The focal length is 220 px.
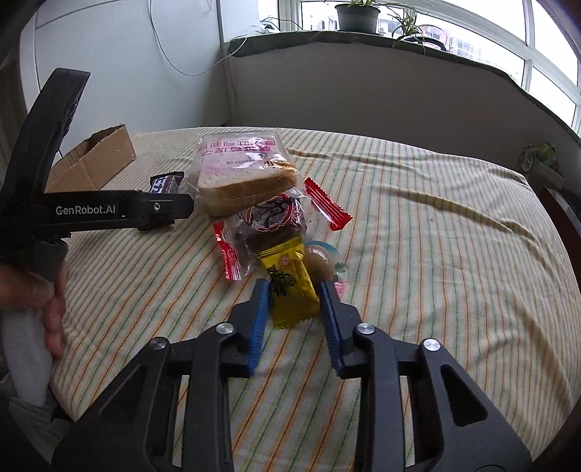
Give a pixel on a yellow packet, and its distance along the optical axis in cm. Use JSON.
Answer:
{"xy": [290, 286], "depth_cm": 11.2}

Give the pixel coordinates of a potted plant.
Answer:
(358, 16)

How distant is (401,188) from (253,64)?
2.232 ft

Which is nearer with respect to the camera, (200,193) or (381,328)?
(381,328)

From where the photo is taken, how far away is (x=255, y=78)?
0.622 m

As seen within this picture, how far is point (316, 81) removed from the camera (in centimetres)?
57.1

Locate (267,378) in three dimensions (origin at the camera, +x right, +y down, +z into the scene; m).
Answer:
(-0.012, 0.073, 0.092)

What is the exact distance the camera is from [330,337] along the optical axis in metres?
0.080

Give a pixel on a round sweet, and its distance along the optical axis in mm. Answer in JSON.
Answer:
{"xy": [321, 261], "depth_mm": 119}

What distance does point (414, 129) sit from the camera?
557 millimetres

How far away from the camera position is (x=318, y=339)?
10.6 cm

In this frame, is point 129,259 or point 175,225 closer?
point 129,259

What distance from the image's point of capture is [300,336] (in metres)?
0.108

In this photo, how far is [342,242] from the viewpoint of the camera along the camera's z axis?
6.03 inches

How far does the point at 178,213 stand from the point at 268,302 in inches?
3.83

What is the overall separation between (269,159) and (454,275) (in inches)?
6.57

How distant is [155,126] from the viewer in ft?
1.532

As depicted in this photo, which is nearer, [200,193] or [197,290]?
[197,290]

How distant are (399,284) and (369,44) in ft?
2.115

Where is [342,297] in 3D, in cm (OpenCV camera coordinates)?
(3.0, 4.0, 12.3)
